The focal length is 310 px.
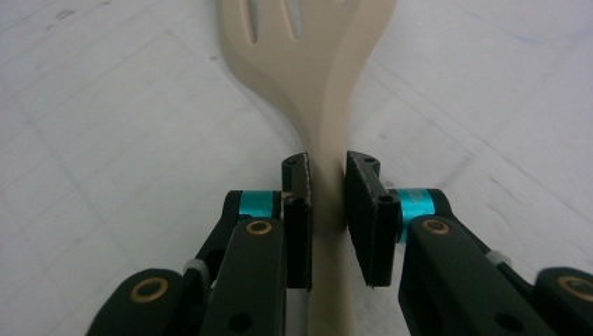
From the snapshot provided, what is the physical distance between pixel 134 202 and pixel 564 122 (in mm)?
171

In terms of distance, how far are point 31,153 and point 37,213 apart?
0.089 feet

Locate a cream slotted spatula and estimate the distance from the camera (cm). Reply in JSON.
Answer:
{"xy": [318, 63], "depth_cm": 11.0}

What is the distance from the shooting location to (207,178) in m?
0.118

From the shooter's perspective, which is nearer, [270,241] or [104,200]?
[270,241]

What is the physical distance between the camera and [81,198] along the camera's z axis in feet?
0.383

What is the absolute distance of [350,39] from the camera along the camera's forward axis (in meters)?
0.117

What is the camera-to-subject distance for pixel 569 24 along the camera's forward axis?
0.449 ft

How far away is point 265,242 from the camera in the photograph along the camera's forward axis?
63 mm

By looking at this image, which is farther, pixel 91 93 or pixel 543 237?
pixel 91 93

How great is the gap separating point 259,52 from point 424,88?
7.0 cm

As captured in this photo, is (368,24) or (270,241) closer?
(270,241)

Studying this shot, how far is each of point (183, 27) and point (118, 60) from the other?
0.112ft

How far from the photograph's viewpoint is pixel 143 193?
11.6 cm

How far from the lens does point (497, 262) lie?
6.3 centimetres

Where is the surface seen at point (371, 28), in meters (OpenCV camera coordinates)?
(0.032, -0.058, 0.127)

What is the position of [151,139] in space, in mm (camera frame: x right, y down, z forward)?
(-59, -12, 124)

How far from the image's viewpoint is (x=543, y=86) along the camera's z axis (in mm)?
126
